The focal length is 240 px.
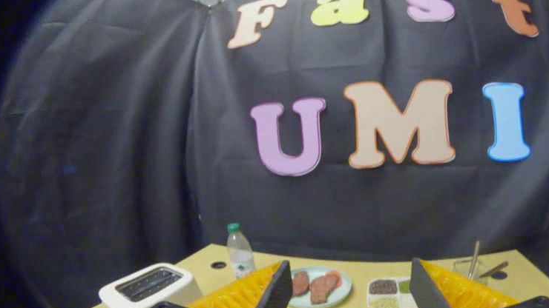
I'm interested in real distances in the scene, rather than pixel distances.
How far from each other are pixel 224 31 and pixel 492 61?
3.938ft

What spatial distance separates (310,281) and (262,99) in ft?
2.488

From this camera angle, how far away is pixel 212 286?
0.595m

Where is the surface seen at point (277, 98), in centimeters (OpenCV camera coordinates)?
(0.1, -24.6, 92.6)

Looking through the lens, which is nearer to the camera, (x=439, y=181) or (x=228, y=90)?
(x=439, y=181)

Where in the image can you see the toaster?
(145, 289)

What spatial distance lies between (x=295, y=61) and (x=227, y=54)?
0.365 m

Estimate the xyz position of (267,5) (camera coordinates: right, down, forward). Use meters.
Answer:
(-0.111, -0.829, 0.995)

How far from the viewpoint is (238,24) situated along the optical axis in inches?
41.36

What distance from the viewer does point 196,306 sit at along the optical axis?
0.088 metres

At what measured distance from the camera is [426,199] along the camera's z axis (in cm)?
68.3

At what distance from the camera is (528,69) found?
1.591 feet

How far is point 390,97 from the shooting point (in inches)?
29.17

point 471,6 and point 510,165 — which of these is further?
point 471,6

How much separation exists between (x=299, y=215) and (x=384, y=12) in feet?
3.286

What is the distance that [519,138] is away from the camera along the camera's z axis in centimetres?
51.4

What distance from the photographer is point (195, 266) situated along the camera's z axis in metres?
0.723
